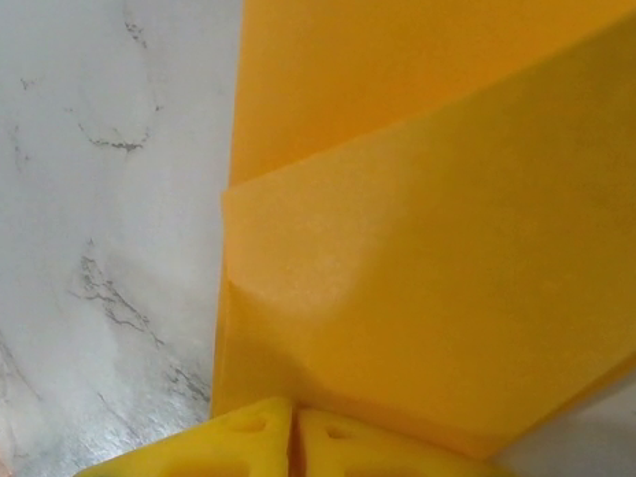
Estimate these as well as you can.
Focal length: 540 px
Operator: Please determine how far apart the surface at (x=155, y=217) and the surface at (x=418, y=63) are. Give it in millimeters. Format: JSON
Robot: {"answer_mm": 63}
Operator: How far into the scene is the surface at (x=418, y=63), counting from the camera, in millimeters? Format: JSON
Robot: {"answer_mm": 64}
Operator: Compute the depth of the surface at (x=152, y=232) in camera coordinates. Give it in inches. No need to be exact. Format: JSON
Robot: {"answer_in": 4}
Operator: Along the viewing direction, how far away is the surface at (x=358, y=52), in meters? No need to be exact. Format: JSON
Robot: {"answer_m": 0.07}
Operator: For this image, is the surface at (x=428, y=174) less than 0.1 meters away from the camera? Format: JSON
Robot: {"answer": true}
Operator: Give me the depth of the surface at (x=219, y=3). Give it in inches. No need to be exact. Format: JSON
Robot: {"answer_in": 3}
